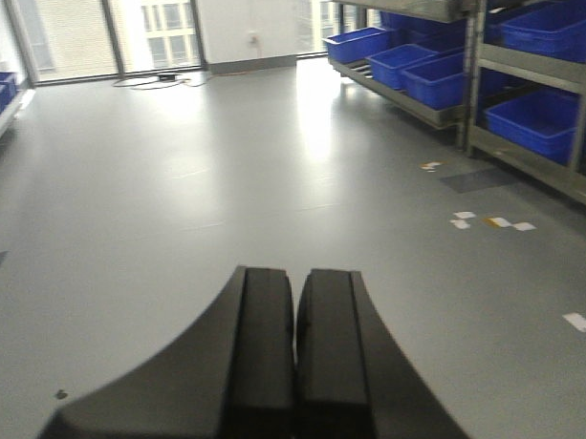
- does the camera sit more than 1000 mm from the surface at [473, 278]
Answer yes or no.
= Yes
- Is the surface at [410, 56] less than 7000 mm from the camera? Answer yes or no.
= Yes
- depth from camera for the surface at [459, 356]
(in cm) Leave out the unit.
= 128.4
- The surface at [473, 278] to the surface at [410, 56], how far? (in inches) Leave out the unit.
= 84.3
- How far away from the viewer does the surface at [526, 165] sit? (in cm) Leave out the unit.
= 221.1
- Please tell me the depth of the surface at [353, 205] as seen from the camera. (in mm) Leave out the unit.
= 2022
